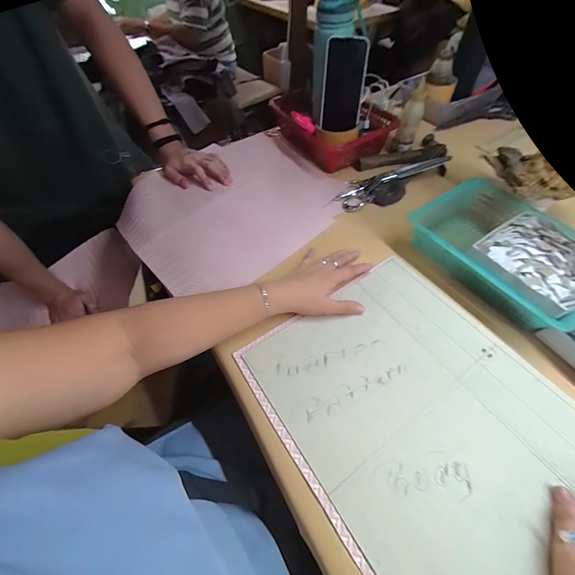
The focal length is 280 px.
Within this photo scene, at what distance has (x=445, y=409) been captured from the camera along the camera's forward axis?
33.8cm

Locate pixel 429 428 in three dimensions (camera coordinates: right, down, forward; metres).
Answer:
(0.165, 0.164, 0.328)

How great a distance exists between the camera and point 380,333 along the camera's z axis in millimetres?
398

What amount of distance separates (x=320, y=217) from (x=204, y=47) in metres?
1.241

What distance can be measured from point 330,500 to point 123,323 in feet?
0.948

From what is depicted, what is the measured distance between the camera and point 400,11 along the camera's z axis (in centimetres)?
143.2

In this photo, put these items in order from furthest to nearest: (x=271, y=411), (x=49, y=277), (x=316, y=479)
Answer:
(x=49, y=277), (x=271, y=411), (x=316, y=479)

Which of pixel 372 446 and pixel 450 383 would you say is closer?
pixel 372 446

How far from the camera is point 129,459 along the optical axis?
0.709 feet

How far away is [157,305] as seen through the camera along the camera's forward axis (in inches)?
13.30

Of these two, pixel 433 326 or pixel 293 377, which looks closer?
pixel 293 377

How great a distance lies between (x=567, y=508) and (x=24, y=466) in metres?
0.446

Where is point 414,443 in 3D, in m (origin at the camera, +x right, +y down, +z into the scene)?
(0.144, 0.177, 0.320)

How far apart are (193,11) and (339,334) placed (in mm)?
1354

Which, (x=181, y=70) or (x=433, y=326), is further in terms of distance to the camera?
(x=181, y=70)

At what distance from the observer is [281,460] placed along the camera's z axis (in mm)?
315

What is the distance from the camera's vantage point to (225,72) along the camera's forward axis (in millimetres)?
1109

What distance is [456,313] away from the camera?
0.412 meters

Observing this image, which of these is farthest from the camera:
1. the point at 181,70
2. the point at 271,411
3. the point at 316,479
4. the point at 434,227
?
the point at 181,70

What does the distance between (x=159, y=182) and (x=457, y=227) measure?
23.00 inches

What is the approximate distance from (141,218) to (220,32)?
125.8 cm

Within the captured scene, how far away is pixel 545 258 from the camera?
15.48 inches

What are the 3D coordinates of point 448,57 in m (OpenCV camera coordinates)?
(0.361, -0.515, 0.633)
